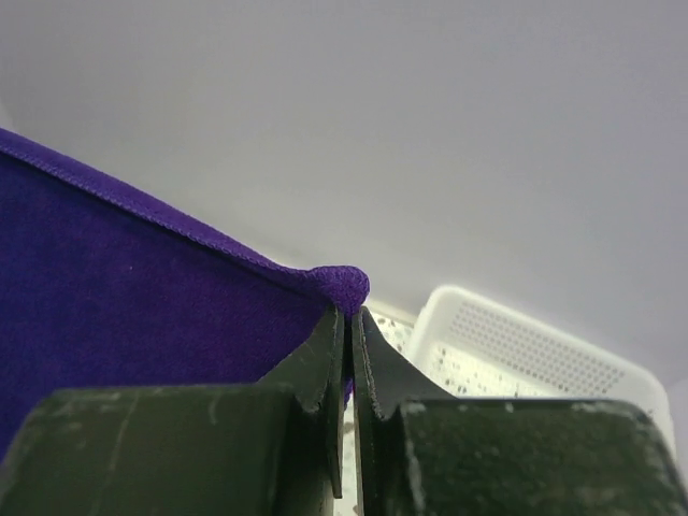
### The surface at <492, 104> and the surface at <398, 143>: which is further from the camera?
the surface at <398, 143>

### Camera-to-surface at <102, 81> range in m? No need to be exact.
approx. 0.60 meters

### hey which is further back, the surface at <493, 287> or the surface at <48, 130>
the surface at <48, 130>

